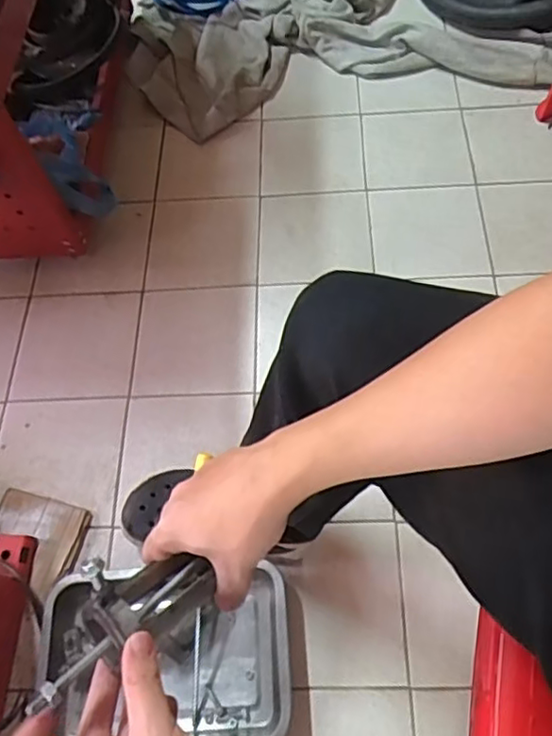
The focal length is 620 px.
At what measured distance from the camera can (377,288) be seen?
1.518 feet

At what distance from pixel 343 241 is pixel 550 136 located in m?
0.482

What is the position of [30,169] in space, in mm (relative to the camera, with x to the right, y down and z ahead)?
(-363, -295, 918)

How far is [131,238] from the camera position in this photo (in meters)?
1.160

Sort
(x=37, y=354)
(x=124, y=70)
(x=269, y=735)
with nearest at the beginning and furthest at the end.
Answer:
(x=269, y=735) < (x=37, y=354) < (x=124, y=70)

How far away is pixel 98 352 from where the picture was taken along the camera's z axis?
1.063m

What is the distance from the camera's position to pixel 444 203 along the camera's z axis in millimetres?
1140

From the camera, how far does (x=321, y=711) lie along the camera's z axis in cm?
80.2

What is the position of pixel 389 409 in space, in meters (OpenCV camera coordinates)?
(0.065, 0.024, 0.354)

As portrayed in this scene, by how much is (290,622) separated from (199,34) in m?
1.222

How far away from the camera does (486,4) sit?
51.68 inches

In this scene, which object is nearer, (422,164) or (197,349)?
(197,349)

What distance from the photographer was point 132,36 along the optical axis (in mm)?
1359

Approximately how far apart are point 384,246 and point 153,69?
0.712m

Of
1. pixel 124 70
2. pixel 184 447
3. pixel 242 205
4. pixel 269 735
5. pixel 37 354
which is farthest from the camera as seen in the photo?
pixel 124 70

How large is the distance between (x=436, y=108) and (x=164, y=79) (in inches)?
22.96

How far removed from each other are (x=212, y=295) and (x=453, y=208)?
0.477 m

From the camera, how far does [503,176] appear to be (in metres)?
1.136

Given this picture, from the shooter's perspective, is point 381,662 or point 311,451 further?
point 381,662

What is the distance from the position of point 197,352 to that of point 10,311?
36.0 centimetres

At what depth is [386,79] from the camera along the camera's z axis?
1283mm

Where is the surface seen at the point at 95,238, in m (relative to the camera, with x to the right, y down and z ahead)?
(-0.338, -0.245, 1.166)

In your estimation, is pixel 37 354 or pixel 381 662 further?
pixel 37 354
